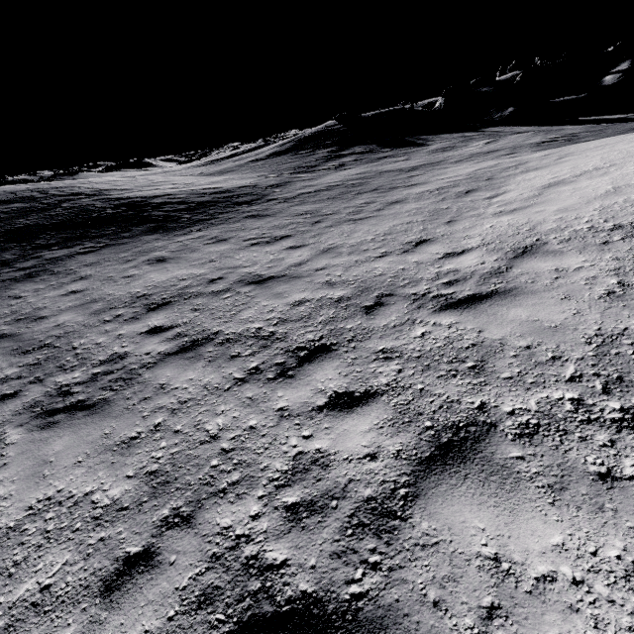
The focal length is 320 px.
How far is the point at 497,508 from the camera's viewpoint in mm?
2236

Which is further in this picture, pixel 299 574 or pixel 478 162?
pixel 478 162

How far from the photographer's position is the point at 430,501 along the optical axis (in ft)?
7.83

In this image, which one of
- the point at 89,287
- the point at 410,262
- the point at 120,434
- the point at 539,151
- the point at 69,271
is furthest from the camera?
the point at 539,151

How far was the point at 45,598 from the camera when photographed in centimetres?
240

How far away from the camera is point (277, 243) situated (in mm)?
9023

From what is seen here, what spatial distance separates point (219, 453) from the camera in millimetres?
3248

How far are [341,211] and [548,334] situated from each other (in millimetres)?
8385

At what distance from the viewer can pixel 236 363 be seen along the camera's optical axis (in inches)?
179

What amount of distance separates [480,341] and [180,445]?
3599mm

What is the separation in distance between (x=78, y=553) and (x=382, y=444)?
273cm

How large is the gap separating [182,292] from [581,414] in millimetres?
7043

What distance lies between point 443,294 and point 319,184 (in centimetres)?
1235

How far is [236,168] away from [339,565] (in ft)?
90.0

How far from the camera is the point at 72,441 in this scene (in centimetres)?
380

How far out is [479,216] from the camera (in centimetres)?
762

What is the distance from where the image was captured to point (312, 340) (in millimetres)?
4680

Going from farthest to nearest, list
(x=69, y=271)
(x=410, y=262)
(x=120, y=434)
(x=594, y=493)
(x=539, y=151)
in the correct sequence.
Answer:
(x=539, y=151), (x=69, y=271), (x=410, y=262), (x=120, y=434), (x=594, y=493)

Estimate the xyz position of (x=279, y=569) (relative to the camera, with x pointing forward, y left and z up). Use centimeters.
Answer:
(225, 26, -179)

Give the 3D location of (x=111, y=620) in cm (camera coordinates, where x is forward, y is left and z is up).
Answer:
(220, 143, -211)

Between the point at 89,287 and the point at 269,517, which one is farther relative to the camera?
the point at 89,287

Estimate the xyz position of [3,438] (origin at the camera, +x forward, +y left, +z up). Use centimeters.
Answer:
(408, 404, -156)

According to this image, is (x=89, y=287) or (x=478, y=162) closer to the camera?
(x=89, y=287)
